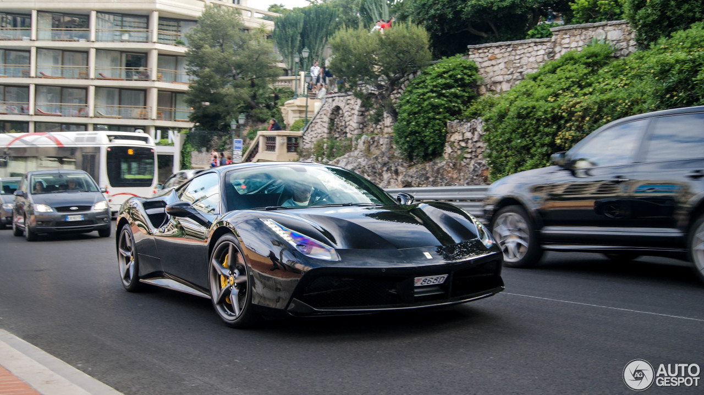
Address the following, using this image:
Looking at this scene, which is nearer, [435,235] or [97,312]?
[435,235]

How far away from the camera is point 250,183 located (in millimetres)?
5754

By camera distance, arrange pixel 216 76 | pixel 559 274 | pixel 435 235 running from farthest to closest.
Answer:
pixel 216 76
pixel 559 274
pixel 435 235

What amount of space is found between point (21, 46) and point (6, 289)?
58.2m

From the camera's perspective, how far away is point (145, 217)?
6.81 m

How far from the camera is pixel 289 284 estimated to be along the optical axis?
14.5 ft

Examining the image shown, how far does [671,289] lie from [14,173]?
26171 mm

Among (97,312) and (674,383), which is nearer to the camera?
(674,383)

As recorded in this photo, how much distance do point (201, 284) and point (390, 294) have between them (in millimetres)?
1887

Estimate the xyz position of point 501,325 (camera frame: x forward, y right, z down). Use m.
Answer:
(4.92, 1.11, 0.95)

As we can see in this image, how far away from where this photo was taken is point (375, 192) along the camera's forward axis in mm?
6051

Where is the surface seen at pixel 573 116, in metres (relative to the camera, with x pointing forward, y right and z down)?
(15.33, 5.11, -1.86)

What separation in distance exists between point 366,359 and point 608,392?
143 cm

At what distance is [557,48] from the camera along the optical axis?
2081 cm

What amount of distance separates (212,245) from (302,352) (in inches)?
56.0

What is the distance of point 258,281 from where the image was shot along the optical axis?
4.64 m

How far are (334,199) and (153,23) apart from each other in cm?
5565

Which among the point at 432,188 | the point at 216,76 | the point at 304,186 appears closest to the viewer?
the point at 304,186

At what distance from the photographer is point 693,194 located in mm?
6152

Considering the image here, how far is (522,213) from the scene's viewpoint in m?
7.95

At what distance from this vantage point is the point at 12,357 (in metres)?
4.29

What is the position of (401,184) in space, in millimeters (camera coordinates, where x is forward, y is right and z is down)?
(25094, 1880, -498)

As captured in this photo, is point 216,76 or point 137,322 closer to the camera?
point 137,322
